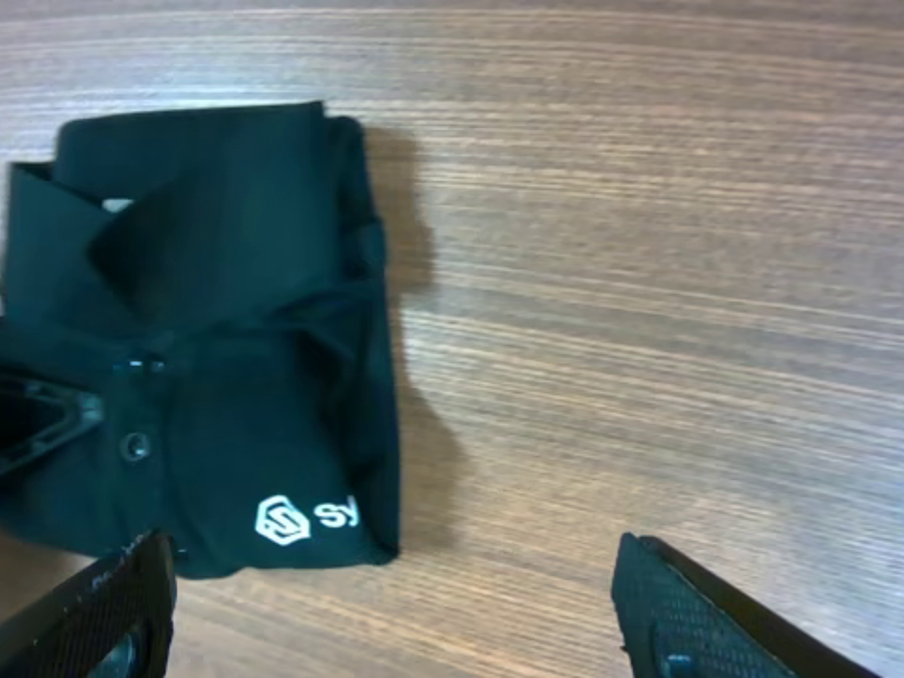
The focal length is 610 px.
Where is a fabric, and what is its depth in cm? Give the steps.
Pixel: (194, 300)
Opposite edges: (158, 114), (192, 576)
Span in the image = √((192 - 158)² + (576 - 114)²) = 463 px
True span ≈ 21.2 cm
Distance = focal length · true span / span in the image = 610 · 21.2 / 463 = 27.9 cm
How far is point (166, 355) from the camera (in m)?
0.267
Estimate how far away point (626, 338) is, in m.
0.244
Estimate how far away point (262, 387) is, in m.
0.255
